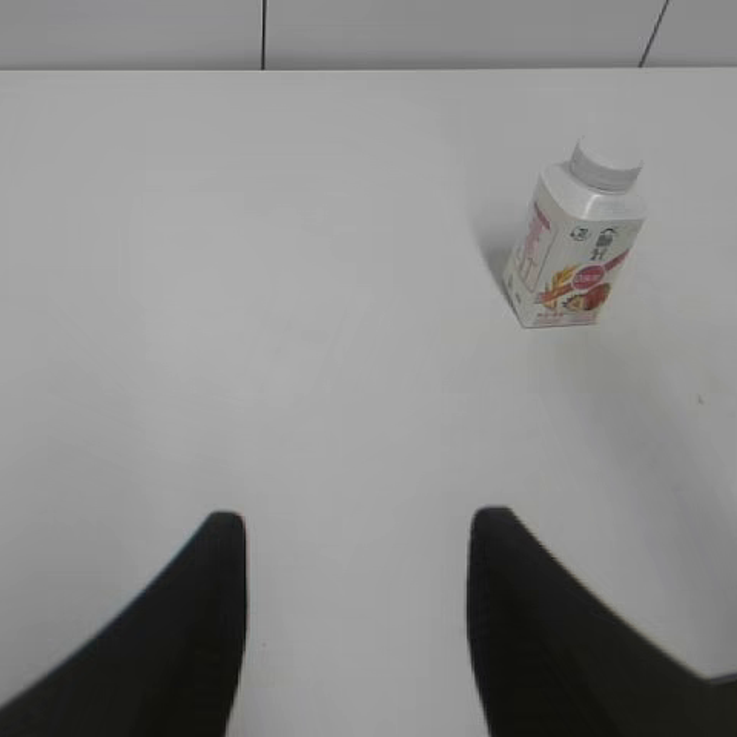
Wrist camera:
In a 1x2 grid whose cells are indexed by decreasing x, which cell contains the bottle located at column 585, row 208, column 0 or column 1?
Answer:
Column 0.
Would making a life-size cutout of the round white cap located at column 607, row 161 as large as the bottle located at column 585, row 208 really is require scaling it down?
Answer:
No.
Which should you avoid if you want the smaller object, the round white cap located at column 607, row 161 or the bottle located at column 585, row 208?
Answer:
The bottle.
